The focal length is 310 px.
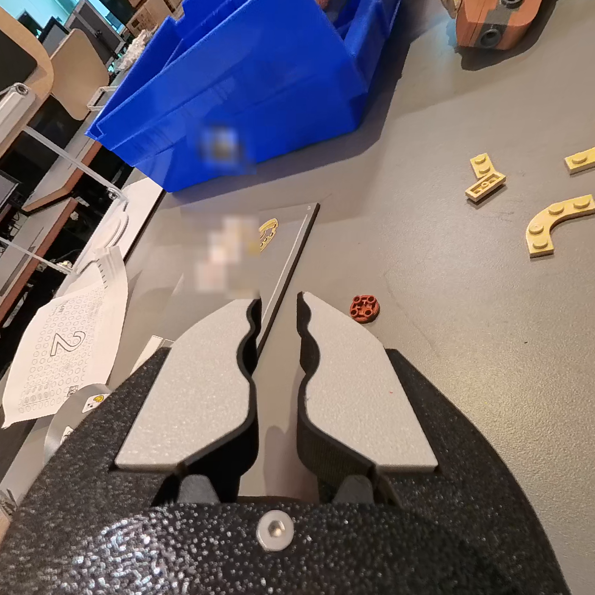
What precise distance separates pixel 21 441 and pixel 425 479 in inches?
16.26

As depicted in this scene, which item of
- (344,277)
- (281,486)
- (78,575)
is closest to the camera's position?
(78,575)

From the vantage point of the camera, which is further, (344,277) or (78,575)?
(344,277)

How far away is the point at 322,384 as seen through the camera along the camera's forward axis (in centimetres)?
8.0

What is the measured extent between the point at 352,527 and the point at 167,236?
358mm

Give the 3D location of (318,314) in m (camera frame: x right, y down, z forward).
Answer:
(0.007, 0.007, 0.111)

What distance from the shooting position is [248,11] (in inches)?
7.64

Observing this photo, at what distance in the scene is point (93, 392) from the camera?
21.0 cm

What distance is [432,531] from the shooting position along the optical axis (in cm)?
4.7

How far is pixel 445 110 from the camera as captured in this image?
0.216 meters

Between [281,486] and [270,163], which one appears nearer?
[281,486]

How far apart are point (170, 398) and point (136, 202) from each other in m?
0.460

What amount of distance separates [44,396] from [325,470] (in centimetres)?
34.0

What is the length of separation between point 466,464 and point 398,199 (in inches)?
6.59

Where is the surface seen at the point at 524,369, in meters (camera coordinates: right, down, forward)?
(0.087, 0.028, 0.121)

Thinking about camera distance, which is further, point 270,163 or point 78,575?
point 270,163

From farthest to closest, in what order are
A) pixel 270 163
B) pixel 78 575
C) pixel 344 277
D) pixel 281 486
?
1. pixel 270 163
2. pixel 344 277
3. pixel 281 486
4. pixel 78 575

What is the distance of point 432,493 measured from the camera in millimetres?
57

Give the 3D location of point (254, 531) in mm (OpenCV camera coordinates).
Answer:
(-7, 38, 45)

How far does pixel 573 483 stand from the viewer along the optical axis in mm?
99

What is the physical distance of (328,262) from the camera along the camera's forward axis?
201mm

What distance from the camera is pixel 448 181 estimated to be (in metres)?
0.186

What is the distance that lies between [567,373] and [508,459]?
3.8cm
